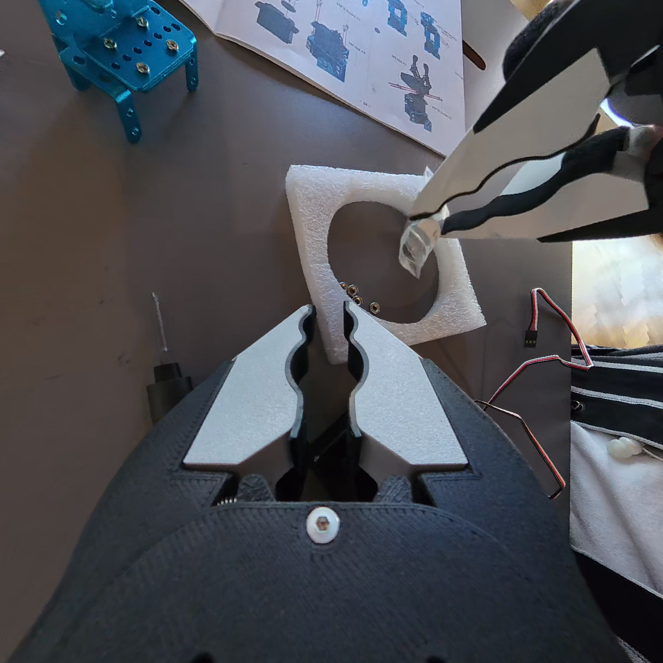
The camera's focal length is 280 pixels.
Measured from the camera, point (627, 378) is 23.1 cm away.
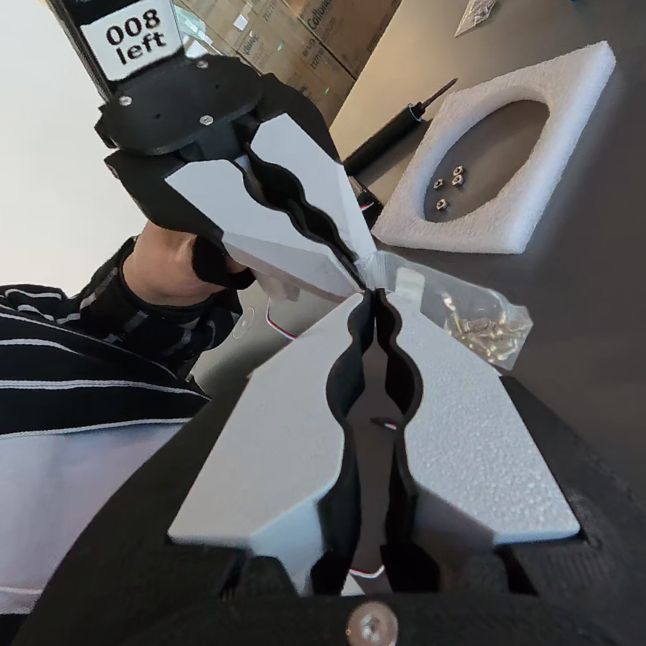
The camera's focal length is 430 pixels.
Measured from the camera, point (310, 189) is 17.7 cm away.
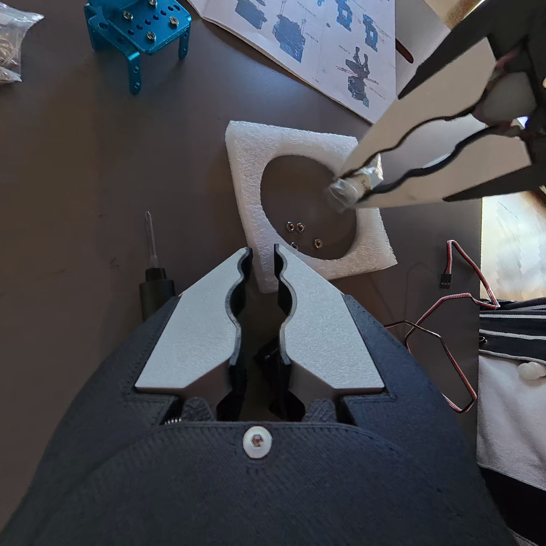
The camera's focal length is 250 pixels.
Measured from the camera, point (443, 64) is 13.1 cm away.
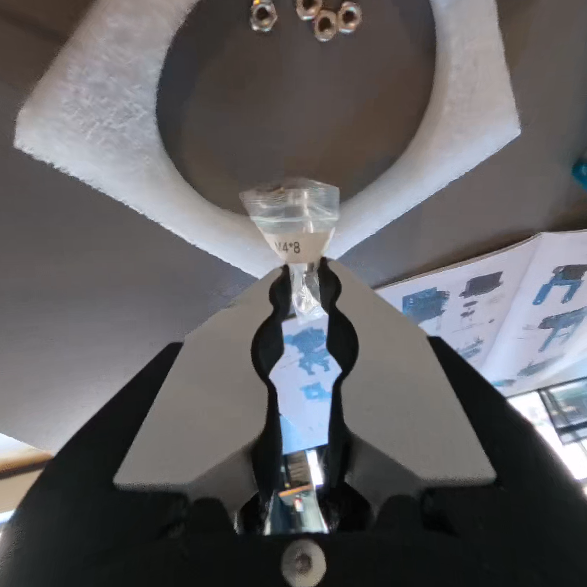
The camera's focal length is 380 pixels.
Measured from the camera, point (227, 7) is 10.2 cm away.
